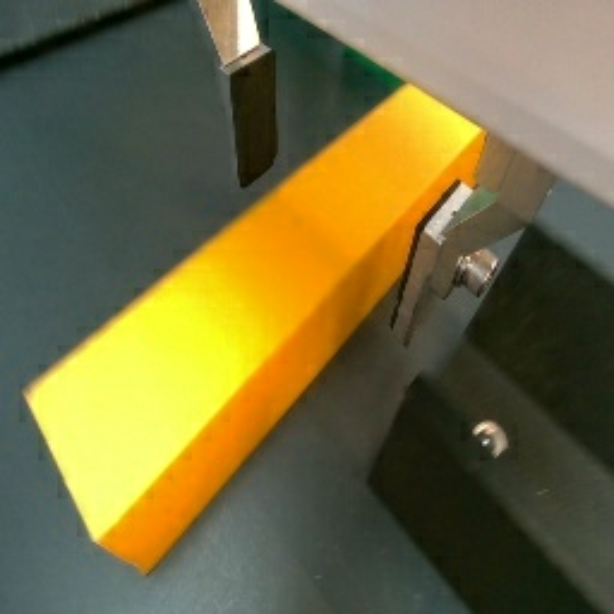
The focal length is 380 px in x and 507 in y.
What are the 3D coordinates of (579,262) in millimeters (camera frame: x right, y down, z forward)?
(93, -12, 124)

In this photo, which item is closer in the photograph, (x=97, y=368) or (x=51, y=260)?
(x=97, y=368)

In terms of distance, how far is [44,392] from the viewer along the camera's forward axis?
0.310ft

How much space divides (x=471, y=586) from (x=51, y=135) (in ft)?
0.80

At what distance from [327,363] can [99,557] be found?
88 millimetres

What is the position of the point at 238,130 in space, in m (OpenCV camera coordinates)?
(-0.021, -0.046, 0.129)

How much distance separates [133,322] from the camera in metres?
0.11

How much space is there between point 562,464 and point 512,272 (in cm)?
5.1

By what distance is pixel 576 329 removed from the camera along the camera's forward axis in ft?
0.41

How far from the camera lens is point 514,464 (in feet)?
0.40

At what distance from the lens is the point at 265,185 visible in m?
0.19

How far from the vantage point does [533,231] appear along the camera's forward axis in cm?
13.0

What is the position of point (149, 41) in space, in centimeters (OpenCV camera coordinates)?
(-10.1, -13.6, 25.1)

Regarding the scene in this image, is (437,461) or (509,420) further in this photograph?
(509,420)

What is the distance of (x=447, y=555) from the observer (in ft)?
0.34

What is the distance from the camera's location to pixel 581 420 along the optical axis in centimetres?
12.6

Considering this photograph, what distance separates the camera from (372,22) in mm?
67

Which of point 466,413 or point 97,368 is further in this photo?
point 466,413

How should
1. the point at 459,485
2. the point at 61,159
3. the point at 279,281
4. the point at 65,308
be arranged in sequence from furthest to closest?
1. the point at 61,159
2. the point at 65,308
3. the point at 279,281
4. the point at 459,485

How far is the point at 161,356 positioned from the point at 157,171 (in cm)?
11.6

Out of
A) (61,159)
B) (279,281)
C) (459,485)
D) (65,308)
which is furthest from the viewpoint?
(61,159)

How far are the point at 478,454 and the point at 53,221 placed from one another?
0.19 metres

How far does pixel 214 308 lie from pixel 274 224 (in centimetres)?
3.1
